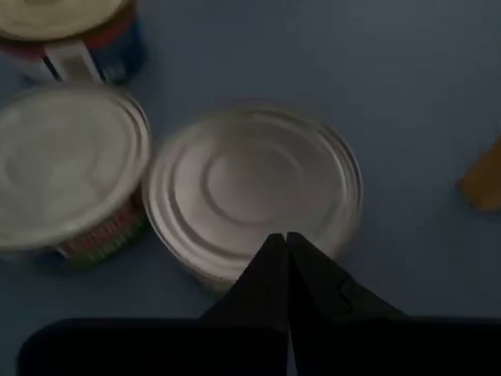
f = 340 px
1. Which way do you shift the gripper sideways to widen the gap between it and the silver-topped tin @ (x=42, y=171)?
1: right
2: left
1: right
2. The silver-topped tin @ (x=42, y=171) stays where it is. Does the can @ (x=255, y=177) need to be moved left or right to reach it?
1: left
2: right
1: left
